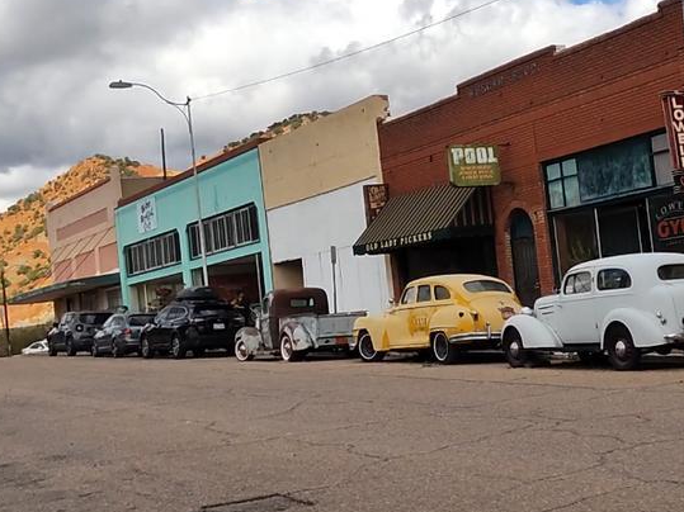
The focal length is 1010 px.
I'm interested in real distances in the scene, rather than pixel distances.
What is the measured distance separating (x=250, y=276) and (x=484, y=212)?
66.8 ft

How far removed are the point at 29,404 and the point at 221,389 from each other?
11.0 ft

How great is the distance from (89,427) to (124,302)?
137 ft

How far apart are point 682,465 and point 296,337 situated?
17.4m

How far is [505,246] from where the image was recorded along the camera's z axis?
2627cm

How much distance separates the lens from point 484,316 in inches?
754

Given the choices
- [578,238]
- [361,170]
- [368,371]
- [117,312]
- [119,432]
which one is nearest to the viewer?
[119,432]

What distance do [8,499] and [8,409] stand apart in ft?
28.0

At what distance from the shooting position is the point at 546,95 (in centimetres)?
2428

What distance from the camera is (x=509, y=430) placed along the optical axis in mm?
10381

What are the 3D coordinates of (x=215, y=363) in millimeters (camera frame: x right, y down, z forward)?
(-3358, 2840, 26761)

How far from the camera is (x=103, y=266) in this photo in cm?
5712

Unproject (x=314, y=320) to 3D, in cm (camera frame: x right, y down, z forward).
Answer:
(-68, 156, 2460)

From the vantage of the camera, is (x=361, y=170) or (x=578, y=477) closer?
(x=578, y=477)

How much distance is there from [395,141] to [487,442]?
70.7ft

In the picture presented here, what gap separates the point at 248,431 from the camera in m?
12.0

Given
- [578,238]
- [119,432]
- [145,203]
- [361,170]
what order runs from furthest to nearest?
[145,203] > [361,170] > [578,238] > [119,432]

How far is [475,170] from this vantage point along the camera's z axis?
25.5 metres

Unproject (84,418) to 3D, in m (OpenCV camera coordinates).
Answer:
(-3.78, 2.40, 14.90)

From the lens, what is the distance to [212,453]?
10.5 m

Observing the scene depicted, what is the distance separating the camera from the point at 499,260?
87.5ft

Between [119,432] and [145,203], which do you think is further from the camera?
[145,203]
